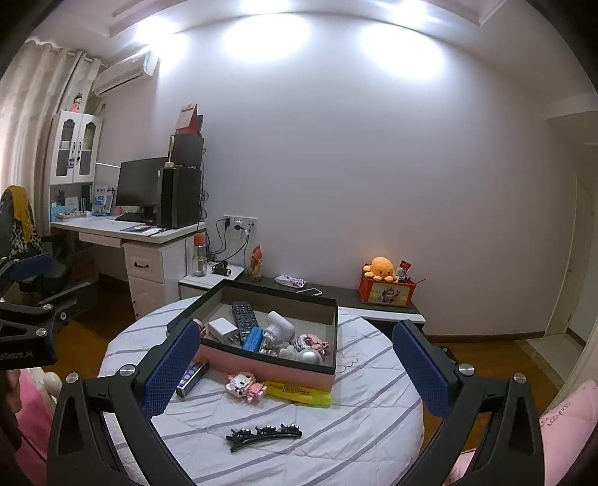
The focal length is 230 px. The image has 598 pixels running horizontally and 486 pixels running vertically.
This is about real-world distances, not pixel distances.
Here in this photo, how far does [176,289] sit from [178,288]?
1.5 cm

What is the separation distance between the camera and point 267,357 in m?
0.299

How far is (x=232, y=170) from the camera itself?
4.608ft

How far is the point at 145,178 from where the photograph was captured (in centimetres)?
131.3

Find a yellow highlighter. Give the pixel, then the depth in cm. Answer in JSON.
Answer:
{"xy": [301, 393], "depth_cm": 28.5}

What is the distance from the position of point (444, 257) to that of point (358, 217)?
0.704 metres

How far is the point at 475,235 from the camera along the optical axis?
1311 millimetres

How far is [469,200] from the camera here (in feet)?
4.131

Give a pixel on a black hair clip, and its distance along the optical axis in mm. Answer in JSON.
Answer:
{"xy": [264, 434], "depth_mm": 214}

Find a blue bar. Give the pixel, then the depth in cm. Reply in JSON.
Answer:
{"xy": [253, 338], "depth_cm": 38.0}

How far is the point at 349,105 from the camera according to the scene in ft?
3.988

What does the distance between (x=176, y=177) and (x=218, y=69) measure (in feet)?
3.095

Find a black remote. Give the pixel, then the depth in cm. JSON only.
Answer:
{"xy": [245, 313], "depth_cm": 46.8}

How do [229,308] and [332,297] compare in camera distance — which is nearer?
[229,308]

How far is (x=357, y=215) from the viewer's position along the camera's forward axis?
4.568 ft

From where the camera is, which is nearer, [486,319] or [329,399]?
[329,399]

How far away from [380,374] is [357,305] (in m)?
0.954

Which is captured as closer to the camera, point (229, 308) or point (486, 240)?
point (229, 308)

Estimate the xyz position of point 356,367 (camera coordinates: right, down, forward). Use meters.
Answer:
(0.109, 0.195, 0.361)

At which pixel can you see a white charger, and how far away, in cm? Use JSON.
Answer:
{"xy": [222, 328], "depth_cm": 39.6}

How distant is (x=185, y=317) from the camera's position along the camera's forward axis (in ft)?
1.254

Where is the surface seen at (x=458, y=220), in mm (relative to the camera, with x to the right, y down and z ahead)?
(1148, -249, 1309)
